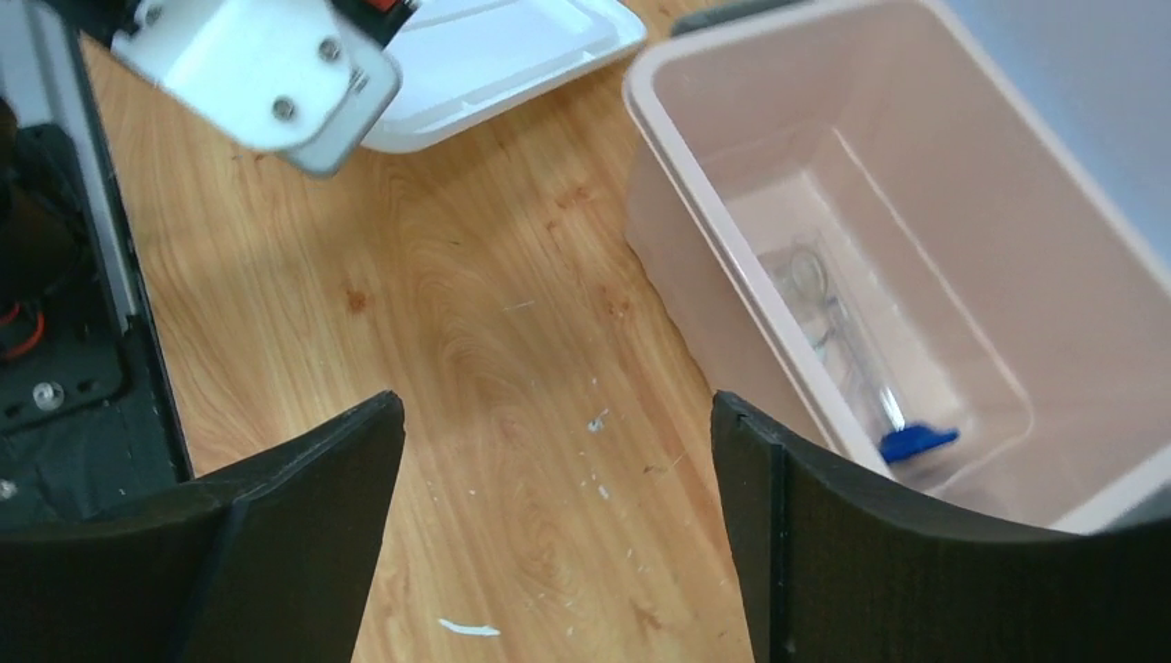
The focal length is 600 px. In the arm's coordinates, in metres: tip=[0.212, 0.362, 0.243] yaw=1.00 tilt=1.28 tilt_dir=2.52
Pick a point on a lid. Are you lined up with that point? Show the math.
Lid: at (485, 51)
Spot straight below the gripper: (513, 511)
Gap right in the picture: about -0.037 m
Gap up in the picture: about 0.294 m
Picture right, in the arm's axes = (cos(yaw), sin(yaw)) = (cos(1.00), sin(1.00)) = (0.540, 0.841)
Picture up, in the arm's axes = (-sin(yaw), cos(yaw)) = (-0.841, 0.540)
Move = gap right * picture right + gap up * picture up = -0.037 * (0.540, 0.841) + 0.294 * (-0.841, 0.540) = (-0.267, 0.128) m
Target = tip + move = (0.212, 0.362) + (-0.267, 0.128) = (-0.055, 0.490) m
Length of the move = sqrt((-0.267)^2 + 0.128^2) = 0.296 m
Lined up (within 0.02 m)? 0.296 >= 0.02, so no
